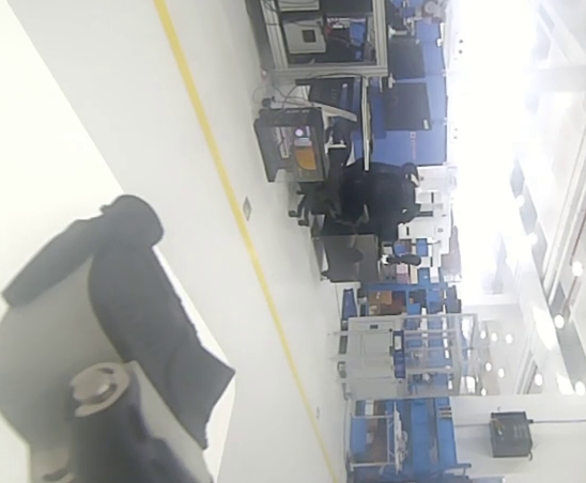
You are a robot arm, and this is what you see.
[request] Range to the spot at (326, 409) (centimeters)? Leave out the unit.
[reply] 502.1
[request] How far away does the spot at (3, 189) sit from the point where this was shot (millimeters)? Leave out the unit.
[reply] 471
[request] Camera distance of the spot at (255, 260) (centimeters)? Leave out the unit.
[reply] 310.0
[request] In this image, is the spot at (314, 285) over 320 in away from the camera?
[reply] Nope.
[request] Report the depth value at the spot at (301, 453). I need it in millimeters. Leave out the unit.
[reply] 3998
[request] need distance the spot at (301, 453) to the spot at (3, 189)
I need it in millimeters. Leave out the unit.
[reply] 3960
